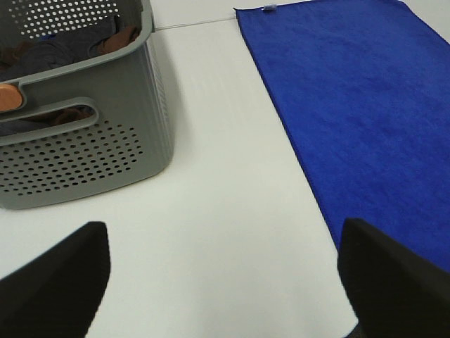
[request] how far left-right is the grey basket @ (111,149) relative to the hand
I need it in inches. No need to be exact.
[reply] Maybe 5 in to the left.
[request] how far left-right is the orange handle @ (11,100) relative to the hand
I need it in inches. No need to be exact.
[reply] Maybe 7 in to the left.
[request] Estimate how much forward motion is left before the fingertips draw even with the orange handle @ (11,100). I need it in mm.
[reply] Around 189 mm to go.
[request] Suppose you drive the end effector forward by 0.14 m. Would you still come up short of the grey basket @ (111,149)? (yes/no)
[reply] Yes
